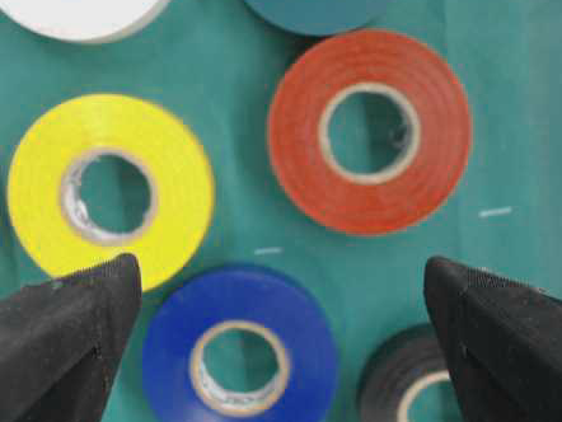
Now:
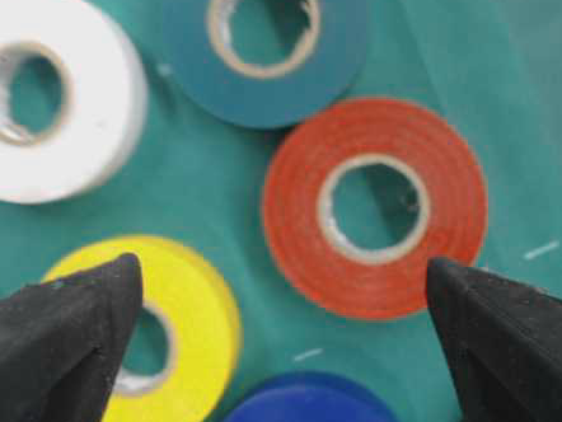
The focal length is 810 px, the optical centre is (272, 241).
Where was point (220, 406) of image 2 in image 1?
[175, 276]
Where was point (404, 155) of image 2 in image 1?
[409, 94]
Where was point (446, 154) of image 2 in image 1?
[446, 103]
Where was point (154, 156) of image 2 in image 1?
[175, 29]
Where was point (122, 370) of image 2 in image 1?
[91, 220]
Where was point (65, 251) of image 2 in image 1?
[65, 96]
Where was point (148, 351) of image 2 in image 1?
[119, 210]
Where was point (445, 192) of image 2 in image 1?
[435, 136]
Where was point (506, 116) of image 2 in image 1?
[501, 86]
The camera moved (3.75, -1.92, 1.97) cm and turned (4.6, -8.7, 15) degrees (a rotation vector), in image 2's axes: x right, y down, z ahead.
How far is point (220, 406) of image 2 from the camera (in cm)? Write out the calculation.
Match in image 1: (175, 276)
Lens distortion: small
With the camera's turn undone = (175, 276) rotated by (-4.6, 8.7, -15) degrees = (318, 349)
Shift in x = 318 − 220 = 98 px
Pixels from centre = 318 − 272 = 46 px
Depth = (focal length × move right − pixels from centre × move ahead) / shift = (810 × 3.75 − 46 × 1.97) / 98 = (3037.5 − 90.62) / 98 = 2946.88 / 98 = 30.1 cm
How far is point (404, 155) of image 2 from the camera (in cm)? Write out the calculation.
Match in image 1: (409, 94)
Lens distortion: small
With the camera's turn undone = (409, 94) rotated by (-4.6, 8.7, -15) degrees = (500, 109)
Shift in x = 500 − 404 = 96 px
Pixels from centre = 500 − 272 = 228 px
Depth = (focal length × move right − pixels from centre × move ahead) / shift = (810 × 3.75 − 228 × 1.97) / 96 = (3037.5 − 449.16) / 96 = 2588.34 / 96 = 27.0 cm
